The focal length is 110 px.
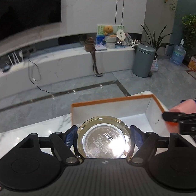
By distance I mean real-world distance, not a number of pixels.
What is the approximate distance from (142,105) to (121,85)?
878 millimetres

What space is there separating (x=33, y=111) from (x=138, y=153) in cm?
114.0

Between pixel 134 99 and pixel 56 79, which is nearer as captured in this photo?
pixel 134 99

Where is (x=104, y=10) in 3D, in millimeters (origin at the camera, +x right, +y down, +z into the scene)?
(65, -1098, 1095)

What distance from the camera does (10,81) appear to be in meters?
1.025

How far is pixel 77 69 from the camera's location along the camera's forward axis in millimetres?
1289

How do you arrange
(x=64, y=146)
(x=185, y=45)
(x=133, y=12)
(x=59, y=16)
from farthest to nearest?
1. (x=185, y=45)
2. (x=133, y=12)
3. (x=59, y=16)
4. (x=64, y=146)

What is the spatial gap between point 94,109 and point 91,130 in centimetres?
25.2

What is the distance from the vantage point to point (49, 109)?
39.67 inches

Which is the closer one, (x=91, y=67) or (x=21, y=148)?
(x=21, y=148)

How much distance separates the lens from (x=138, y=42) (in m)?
1.405

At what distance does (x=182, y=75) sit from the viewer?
5.106 ft

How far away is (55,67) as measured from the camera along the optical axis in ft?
3.821

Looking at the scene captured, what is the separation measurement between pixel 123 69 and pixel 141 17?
0.888 meters

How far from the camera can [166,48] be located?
1833 mm

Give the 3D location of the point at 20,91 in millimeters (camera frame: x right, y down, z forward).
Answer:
(-982, -82, 1165)

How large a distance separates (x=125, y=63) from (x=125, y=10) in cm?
77.1

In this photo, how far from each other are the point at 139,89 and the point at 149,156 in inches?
49.31

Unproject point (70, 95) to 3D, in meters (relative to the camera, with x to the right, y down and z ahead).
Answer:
(-0.284, -0.028, 1.148)

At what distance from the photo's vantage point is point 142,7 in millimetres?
1145

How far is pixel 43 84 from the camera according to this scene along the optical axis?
1.246 m

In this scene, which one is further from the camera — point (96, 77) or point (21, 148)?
point (96, 77)

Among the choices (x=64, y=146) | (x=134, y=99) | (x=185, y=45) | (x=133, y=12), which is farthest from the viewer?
(x=185, y=45)
